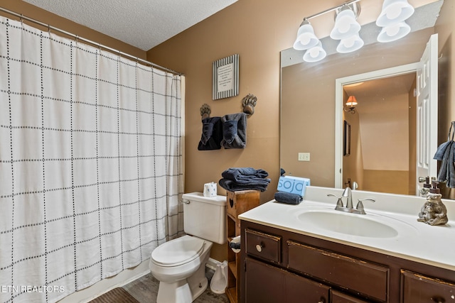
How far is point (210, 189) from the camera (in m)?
1.82
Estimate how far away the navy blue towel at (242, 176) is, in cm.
142.6
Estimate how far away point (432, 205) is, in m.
0.92
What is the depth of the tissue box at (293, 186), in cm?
139.0
